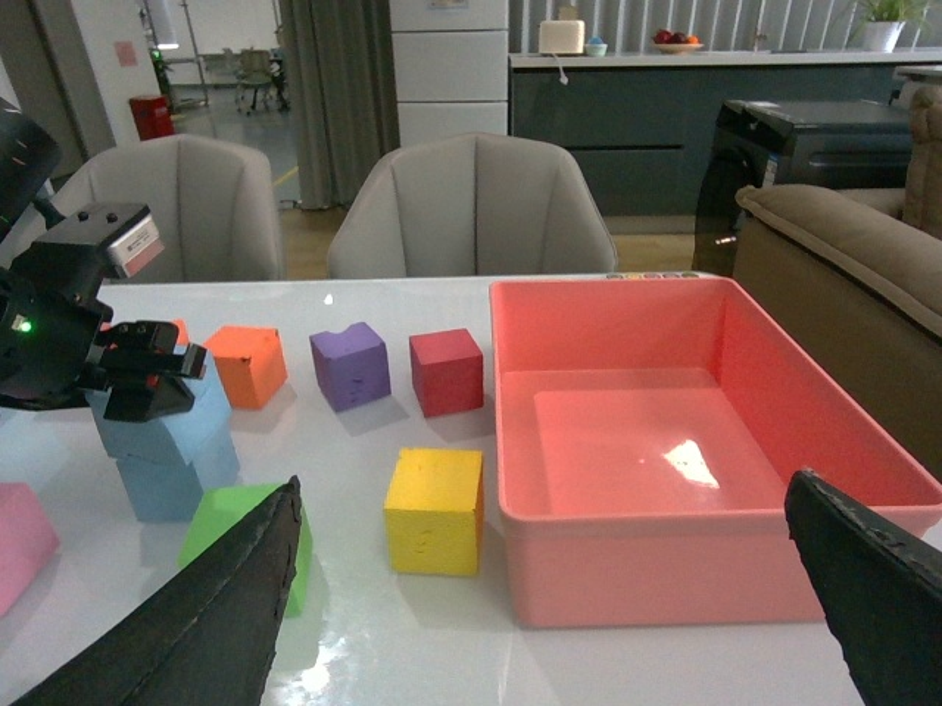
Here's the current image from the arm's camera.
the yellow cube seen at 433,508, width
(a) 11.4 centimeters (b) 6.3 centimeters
b
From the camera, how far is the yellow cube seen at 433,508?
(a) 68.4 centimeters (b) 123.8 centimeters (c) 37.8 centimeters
c
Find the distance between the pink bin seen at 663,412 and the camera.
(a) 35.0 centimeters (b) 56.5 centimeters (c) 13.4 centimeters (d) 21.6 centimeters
b
